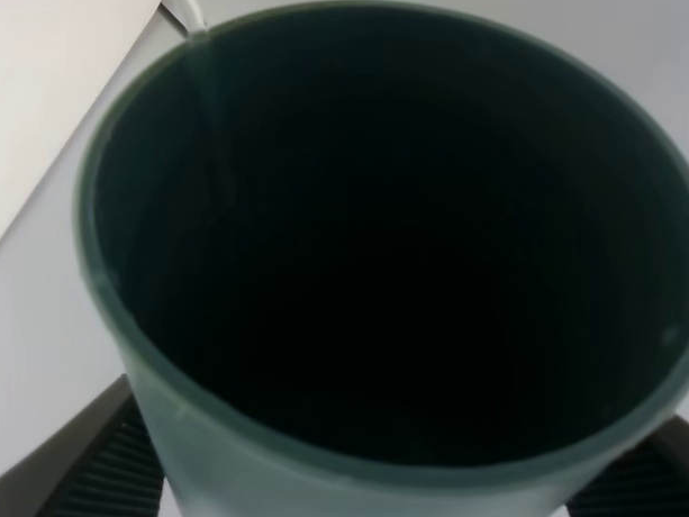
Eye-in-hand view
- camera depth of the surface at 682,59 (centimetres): 24.1
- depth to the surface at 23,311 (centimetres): 32.8
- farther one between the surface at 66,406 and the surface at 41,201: surface at 66,406
